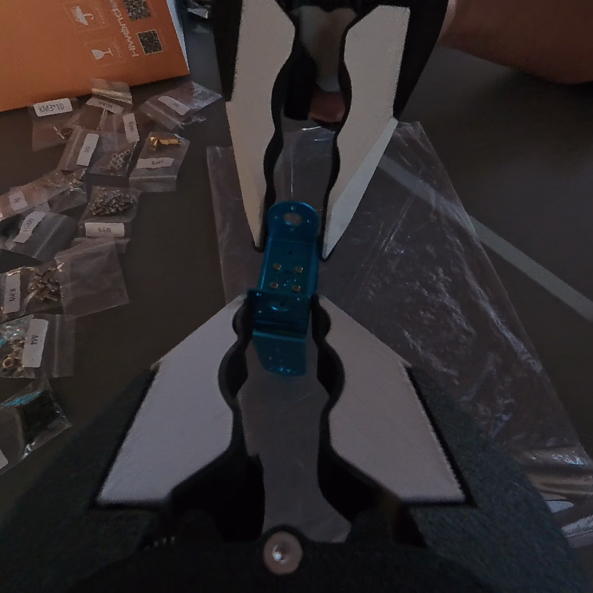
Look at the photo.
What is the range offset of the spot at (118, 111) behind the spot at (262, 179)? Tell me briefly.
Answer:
Approximately 0.157 meters.
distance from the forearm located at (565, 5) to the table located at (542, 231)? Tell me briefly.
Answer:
About 0.148 meters apart.
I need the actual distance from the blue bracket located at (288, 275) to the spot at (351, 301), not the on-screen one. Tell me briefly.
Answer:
That's roughly 0.085 meters.
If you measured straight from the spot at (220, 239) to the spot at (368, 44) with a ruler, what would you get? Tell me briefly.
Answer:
About 0.142 meters.
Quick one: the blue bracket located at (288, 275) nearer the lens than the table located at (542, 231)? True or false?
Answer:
True.
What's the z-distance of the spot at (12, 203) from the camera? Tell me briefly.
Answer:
I'd say 0.263 meters.
